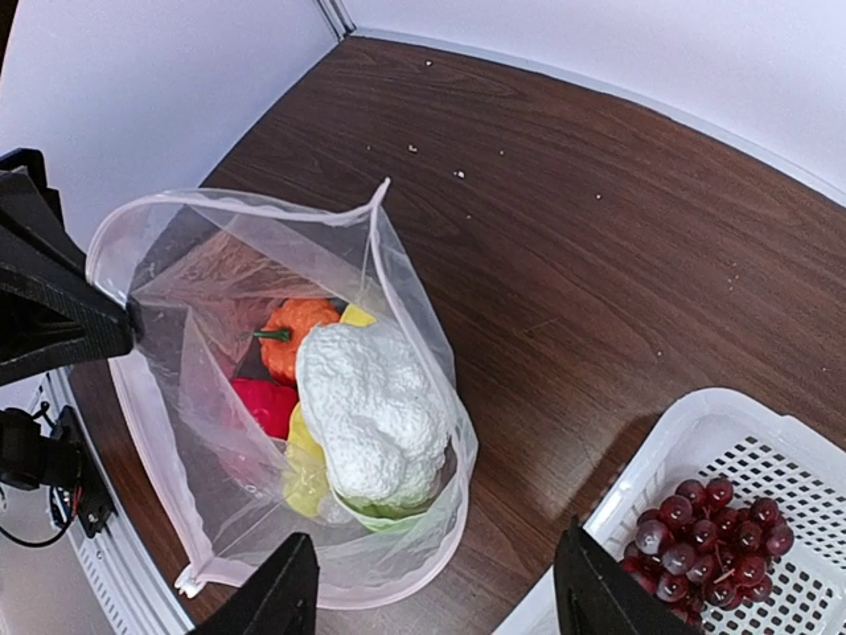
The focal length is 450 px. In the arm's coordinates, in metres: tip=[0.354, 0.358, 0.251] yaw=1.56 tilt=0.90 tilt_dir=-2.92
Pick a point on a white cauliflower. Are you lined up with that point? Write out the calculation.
White cauliflower: pixel (372, 404)
Where the gripper would land if lowered straight down: (530, 526)
Error right in the picture ~ -0.063 m
Error up in the picture ~ 0.066 m
Picture right, in the arm's axes = (cos(yaw), sin(yaw)) = (cos(1.56), sin(1.56)) = (0.011, 1.000)
Picture up, in the arm's axes = (-sin(yaw), cos(yaw)) = (-1.000, 0.011)
Move = error right * picture right + error up * picture up = -0.063 * (0.011, 1.000) + 0.066 * (-1.000, 0.011) = (-0.067, -0.062) m
Target = tip + move = (0.354, 0.358) + (-0.067, -0.062) = (0.287, 0.296) m
Distance to move = sqrt((-0.067)**2 + (-0.062)**2) = 0.091 m
Lined up (within 0.02 m)? 0.091 >= 0.02, so no
